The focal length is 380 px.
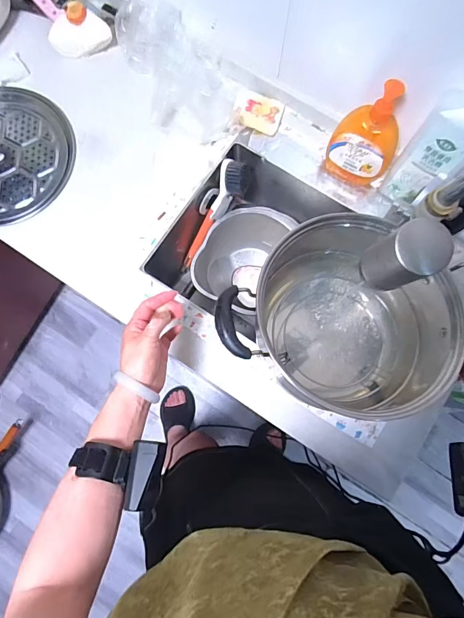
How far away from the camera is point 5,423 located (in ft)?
4.397

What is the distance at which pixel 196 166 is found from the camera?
0.707 m

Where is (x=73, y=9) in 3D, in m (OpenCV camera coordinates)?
(-0.294, -0.557, 0.711)

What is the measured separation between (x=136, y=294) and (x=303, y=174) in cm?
37.9

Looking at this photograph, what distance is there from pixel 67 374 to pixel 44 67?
3.197ft

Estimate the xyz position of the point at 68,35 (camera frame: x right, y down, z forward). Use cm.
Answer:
(-31.0, -51.7, 72.3)

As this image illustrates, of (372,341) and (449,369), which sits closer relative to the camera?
(449,369)

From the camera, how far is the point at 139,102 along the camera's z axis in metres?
0.716

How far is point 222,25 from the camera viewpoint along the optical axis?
68.9cm

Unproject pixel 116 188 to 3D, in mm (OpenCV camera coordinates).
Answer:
(-216, -226, 715)

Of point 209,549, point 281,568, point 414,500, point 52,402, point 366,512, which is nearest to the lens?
point 281,568

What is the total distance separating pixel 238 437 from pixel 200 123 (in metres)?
1.003

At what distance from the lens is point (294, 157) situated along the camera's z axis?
2.360ft

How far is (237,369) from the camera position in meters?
0.663

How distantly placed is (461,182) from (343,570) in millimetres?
365

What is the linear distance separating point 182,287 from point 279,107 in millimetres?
404

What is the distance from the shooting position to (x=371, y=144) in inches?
24.43

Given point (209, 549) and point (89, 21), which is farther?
point (89, 21)

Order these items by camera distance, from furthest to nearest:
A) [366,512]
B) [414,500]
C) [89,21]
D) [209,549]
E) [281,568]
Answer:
[89,21]
[414,500]
[366,512]
[209,549]
[281,568]

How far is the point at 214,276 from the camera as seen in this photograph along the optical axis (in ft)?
2.791

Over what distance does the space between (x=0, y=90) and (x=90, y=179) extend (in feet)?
0.825

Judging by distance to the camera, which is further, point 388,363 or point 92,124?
point 92,124

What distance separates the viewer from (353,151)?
0.648 metres
